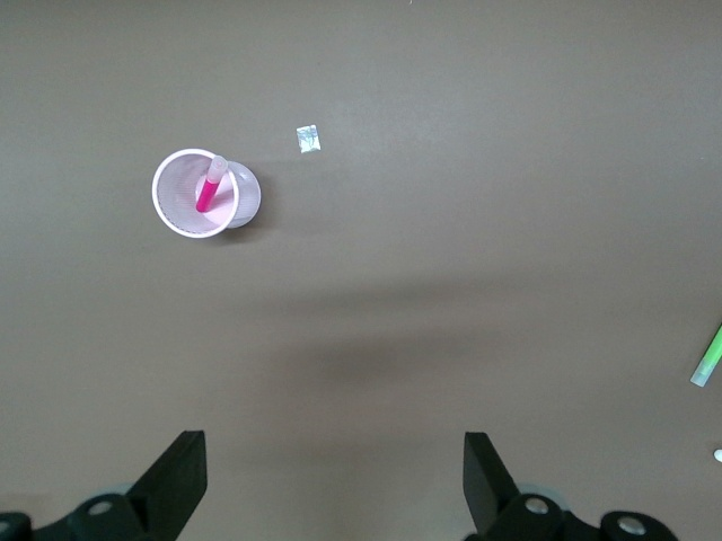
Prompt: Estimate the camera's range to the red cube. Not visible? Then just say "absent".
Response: absent

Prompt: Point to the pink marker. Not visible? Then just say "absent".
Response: (x=210, y=188)

